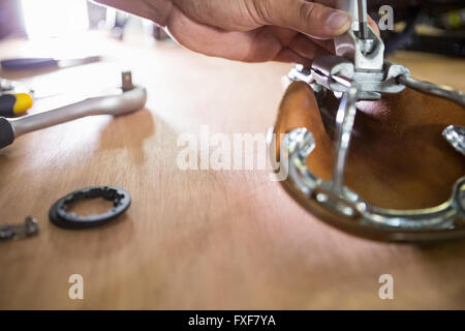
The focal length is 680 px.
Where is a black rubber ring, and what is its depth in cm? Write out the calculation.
Location: (92, 219)
Edges: (50, 217), (130, 197)
Apparent size = √((130 − 50)² + (217 − 197)²) = 82 px
Real size ≈ 4.3 cm
Depth = focal length × real size ÷ apparent size = 680 × 4.3 ÷ 82 = 35.7 cm
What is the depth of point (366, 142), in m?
0.397
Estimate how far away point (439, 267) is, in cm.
32.4
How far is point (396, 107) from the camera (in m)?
0.392
